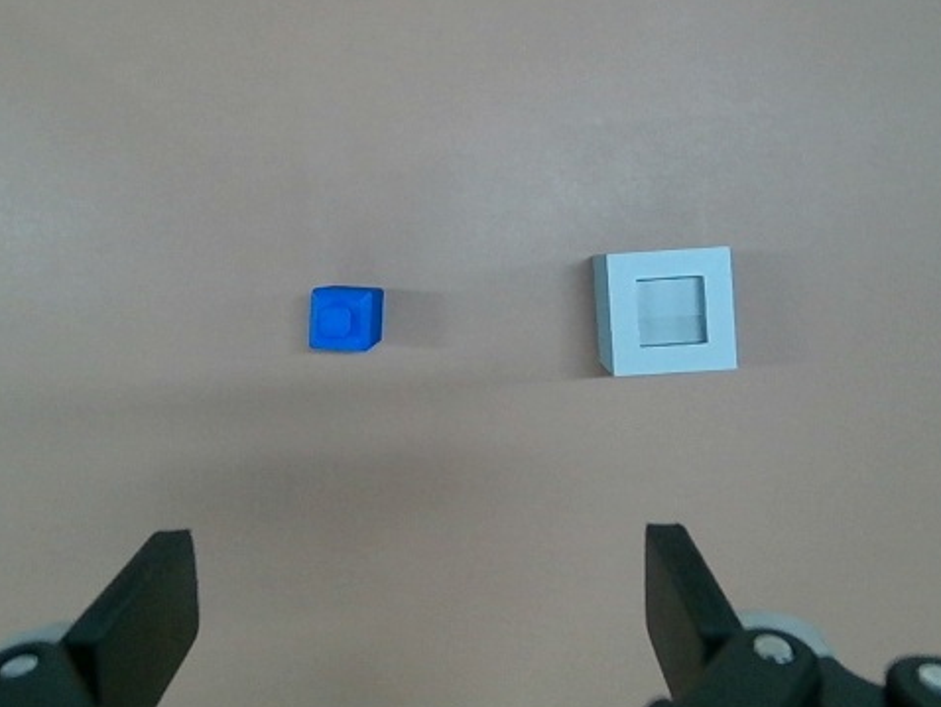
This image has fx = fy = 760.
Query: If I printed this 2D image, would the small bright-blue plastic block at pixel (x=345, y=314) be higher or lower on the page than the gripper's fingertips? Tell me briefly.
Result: The small bright-blue plastic block at pixel (x=345, y=314) is higher in the 2D image.
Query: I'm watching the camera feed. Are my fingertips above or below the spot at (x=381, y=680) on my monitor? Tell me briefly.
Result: In the camera image, the fingertips are above the spot at (x=381, y=680).
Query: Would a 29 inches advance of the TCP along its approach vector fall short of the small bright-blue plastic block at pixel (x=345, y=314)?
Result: no
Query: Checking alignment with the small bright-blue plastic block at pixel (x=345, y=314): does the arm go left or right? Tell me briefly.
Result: Left, I think.
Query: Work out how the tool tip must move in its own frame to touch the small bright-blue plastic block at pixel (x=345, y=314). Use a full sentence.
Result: Move the gripper 3.5 inches left, 1.5 inches down and 15.9 inches forward.
